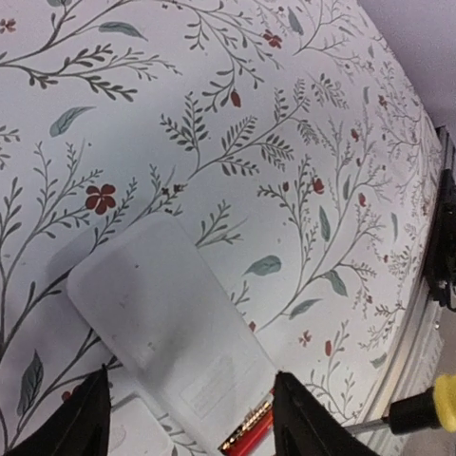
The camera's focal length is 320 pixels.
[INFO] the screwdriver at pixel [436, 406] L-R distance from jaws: 71 millimetres to the right
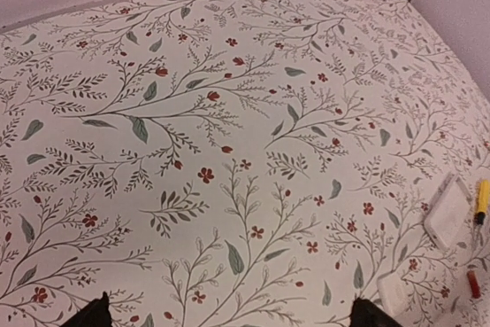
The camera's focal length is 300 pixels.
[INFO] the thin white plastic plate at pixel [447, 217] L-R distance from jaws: 297 millimetres to the right
